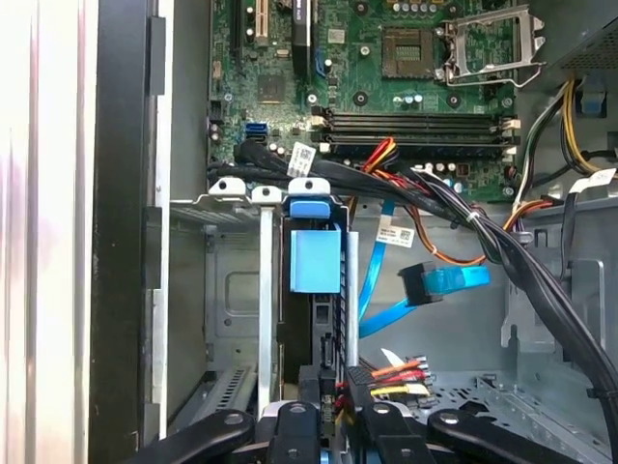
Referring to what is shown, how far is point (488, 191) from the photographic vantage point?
0.304 m

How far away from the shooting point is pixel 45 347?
315 millimetres

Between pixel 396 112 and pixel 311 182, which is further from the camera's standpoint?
pixel 396 112

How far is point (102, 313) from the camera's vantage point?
5.57 inches

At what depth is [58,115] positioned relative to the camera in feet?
1.049

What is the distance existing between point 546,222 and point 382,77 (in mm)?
163

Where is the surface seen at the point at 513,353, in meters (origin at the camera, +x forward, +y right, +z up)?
(0.315, 0.171, -0.097)

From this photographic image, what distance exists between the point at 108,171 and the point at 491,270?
289mm

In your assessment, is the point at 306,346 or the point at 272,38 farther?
the point at 272,38

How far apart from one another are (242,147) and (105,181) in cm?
12.5

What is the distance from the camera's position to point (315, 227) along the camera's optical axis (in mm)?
165

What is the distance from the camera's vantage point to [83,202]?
0.318 metres

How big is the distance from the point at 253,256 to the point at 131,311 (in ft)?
0.567

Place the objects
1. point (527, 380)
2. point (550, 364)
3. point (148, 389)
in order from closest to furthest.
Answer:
point (148, 389)
point (550, 364)
point (527, 380)

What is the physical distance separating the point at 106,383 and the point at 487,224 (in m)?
0.221

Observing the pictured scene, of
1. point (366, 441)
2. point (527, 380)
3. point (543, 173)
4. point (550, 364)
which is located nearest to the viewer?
point (366, 441)

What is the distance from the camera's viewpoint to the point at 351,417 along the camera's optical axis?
12.6 centimetres

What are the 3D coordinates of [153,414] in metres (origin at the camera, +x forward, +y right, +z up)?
(0.147, -0.059, -0.069)

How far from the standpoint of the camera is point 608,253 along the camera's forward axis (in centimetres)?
21.1

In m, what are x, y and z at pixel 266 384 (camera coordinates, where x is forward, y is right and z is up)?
(0.161, -0.017, -0.062)

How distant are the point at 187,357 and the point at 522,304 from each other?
0.227 meters

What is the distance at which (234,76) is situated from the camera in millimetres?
304

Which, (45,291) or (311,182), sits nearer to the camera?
(311,182)
